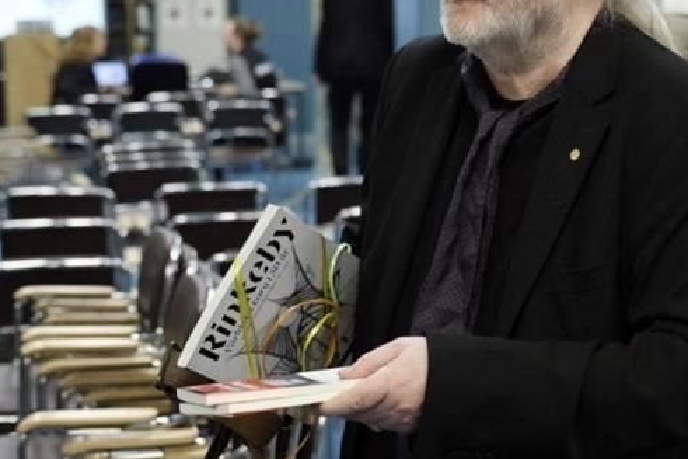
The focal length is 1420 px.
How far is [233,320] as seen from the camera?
1.56m

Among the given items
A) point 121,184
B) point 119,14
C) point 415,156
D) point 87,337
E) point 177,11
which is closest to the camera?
point 415,156

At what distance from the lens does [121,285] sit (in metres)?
5.23

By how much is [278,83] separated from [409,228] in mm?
10804

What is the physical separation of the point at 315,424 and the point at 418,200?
40.7 inches

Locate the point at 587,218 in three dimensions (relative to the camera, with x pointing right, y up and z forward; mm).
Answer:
(253, 12, 1484)

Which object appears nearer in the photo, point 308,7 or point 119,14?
point 308,7

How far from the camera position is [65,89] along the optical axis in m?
10.7

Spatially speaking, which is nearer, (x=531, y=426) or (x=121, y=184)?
(x=531, y=426)

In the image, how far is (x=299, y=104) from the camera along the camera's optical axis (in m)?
13.8

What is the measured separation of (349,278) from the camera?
1736mm

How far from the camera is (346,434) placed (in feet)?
5.59

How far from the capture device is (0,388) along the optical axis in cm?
398

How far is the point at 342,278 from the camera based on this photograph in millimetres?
1724

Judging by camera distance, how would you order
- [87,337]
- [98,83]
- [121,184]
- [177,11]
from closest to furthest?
[87,337]
[121,184]
[98,83]
[177,11]

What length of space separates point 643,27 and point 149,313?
254 centimetres

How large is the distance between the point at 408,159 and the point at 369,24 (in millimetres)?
8528

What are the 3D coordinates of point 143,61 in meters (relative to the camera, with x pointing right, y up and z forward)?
(-1.62, 1.36, 11.47)

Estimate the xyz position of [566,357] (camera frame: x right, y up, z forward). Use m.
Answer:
(0.22, -0.13, 1.41)

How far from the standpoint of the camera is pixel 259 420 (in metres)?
1.55

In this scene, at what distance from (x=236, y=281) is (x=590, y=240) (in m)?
0.38

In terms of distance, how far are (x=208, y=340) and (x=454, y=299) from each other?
27 cm

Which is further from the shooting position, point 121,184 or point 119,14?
point 119,14
